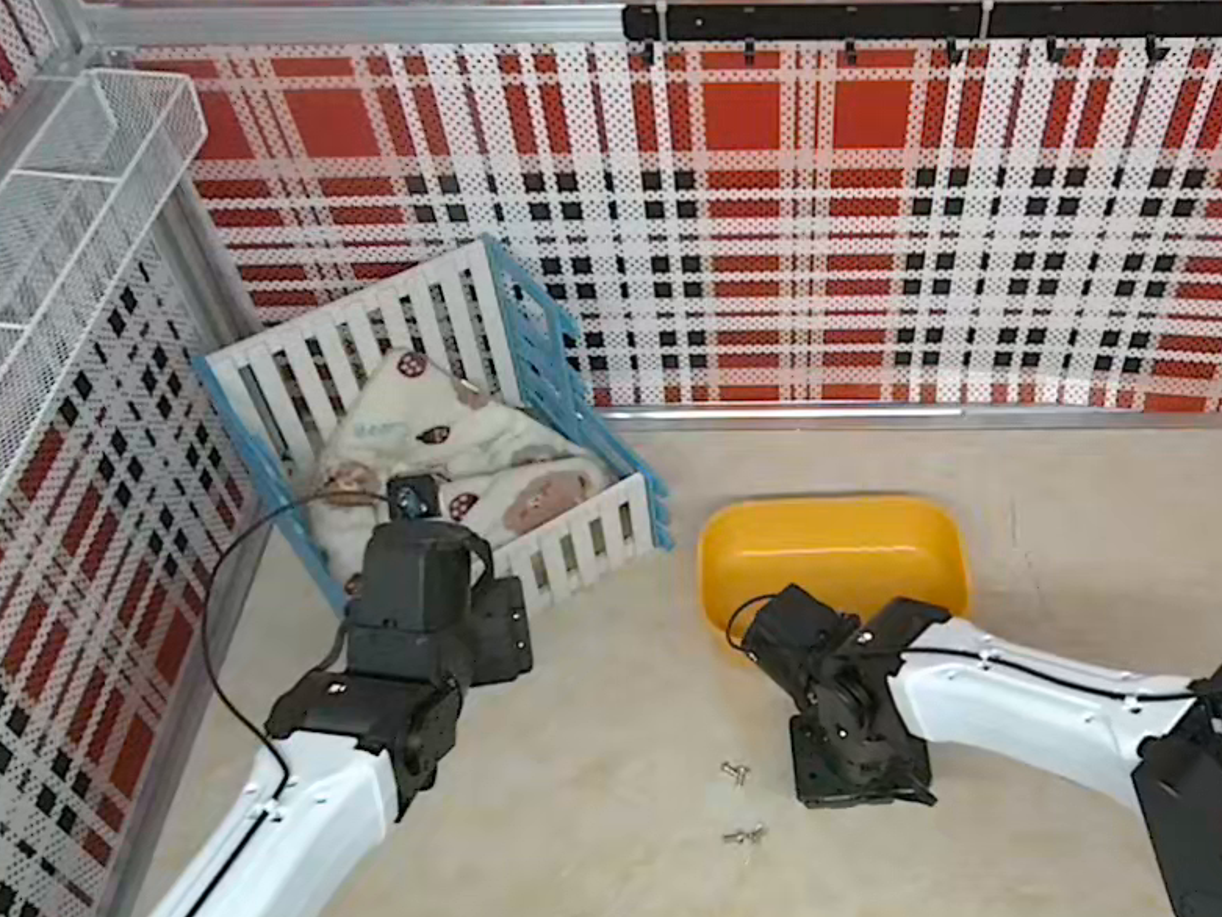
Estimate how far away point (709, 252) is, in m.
1.144
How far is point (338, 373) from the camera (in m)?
1.080
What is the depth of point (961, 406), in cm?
129.2
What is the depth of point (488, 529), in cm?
104.2
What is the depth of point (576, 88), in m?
0.989
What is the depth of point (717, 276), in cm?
116.7
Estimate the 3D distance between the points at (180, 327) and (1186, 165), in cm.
96.6
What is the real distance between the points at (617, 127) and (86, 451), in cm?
52.6
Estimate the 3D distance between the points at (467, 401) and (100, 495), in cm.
33.3
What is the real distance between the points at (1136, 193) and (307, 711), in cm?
86.9
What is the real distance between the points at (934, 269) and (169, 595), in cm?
80.6
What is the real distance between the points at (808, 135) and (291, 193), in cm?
48.5
